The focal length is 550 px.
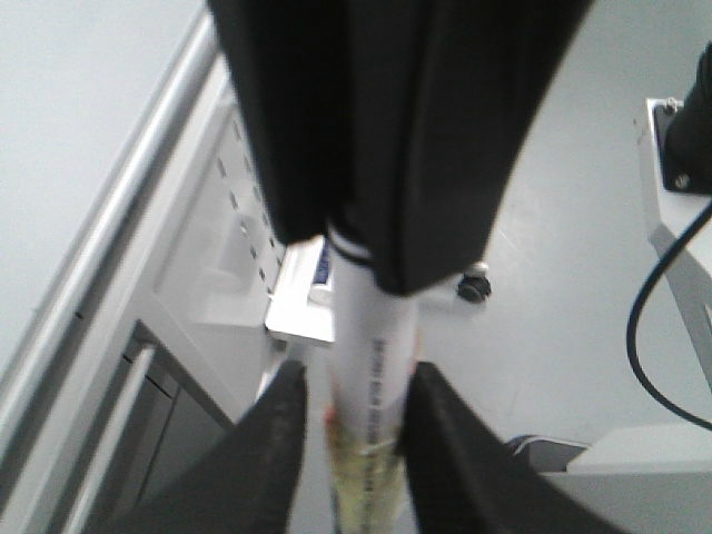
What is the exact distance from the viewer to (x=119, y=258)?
1.035 ft

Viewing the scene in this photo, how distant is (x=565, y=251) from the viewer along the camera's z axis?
1.242 metres

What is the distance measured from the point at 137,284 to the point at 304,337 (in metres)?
0.328

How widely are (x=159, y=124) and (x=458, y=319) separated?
946mm

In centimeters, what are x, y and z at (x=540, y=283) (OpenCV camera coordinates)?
(40.1, 8.3, 120.4)

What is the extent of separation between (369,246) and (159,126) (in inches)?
10.82

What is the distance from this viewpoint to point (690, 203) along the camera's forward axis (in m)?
0.364

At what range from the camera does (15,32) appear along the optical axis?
20.9cm

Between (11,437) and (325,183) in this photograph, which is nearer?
(325,183)

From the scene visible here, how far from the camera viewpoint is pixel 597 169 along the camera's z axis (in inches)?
53.55

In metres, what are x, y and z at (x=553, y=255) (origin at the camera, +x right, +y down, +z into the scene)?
(0.442, 0.023, 1.238)

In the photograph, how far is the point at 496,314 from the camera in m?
1.172

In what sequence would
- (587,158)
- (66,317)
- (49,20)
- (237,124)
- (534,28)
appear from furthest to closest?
(587,158), (237,124), (66,317), (49,20), (534,28)

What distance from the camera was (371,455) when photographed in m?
0.107

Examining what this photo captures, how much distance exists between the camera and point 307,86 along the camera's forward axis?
0.237ft

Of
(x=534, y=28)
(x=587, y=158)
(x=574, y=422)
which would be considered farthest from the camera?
(x=587, y=158)

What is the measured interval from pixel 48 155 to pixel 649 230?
1.163 ft

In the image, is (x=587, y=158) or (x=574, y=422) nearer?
(x=574, y=422)

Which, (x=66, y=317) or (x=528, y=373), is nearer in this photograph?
(x=66, y=317)

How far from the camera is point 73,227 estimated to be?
0.260 metres

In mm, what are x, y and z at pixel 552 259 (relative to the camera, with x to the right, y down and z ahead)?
(438, 33, 1233)

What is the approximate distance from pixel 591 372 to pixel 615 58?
37.07 inches

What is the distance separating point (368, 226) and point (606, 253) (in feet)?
4.244
